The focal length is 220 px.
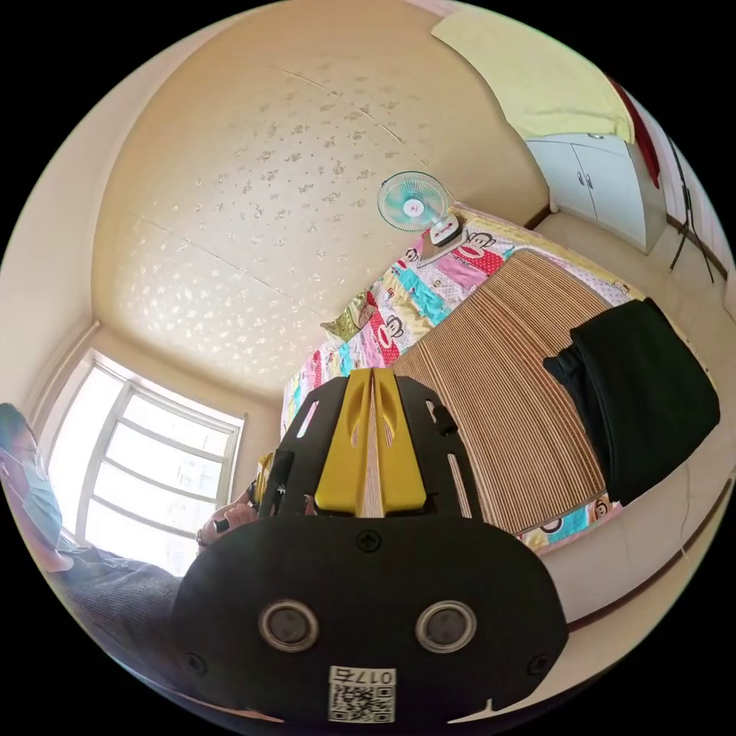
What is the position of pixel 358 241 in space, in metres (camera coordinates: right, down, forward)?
(-0.083, -1.141, 1.604)

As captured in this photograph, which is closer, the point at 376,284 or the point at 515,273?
the point at 515,273

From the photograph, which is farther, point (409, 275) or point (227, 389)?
point (227, 389)

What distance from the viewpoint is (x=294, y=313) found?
2.045 m

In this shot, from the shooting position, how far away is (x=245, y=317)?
6.521ft

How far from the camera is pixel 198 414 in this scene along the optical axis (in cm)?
239.5

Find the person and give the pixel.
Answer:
(84, 567)

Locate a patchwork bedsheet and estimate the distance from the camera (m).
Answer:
[399, 307], 1.503 m

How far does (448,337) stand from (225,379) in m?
2.857

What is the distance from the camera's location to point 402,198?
3.554ft

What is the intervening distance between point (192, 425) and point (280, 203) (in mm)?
2862

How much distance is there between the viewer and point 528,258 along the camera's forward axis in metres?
0.783

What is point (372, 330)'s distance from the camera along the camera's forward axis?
65.59 inches

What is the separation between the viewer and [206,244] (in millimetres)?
1361

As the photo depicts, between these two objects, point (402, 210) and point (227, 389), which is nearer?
point (402, 210)

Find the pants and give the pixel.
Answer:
[644, 399]

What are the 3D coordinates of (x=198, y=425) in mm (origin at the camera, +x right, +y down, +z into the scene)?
(-2358, 666, 2391)

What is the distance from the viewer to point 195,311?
5.929ft

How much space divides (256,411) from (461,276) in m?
2.954

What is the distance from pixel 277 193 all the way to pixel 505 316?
1785mm

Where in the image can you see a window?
(146,475)

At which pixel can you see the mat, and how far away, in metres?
(498, 383), 0.777 metres
